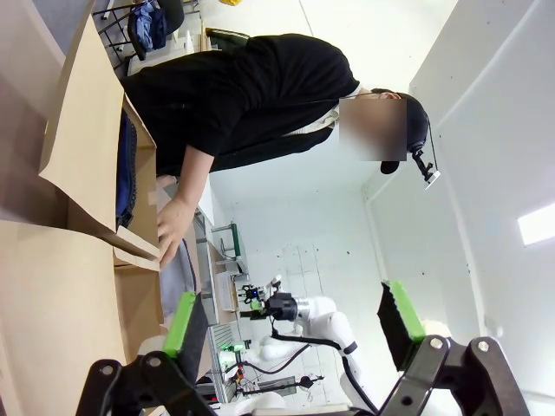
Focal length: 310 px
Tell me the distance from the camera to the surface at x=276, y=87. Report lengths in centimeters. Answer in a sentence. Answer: The surface at x=276, y=87 lies at roughly 68 cm from the camera.
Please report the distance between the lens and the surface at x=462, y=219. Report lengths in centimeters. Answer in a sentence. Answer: The surface at x=462, y=219 appears at a camera distance of 241 cm.
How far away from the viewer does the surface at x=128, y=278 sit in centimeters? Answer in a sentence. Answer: The photo places the surface at x=128, y=278 at a depth of 53 cm.
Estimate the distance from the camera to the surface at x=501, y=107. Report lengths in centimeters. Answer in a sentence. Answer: Judging by eye, the surface at x=501, y=107 is 183 cm from the camera.
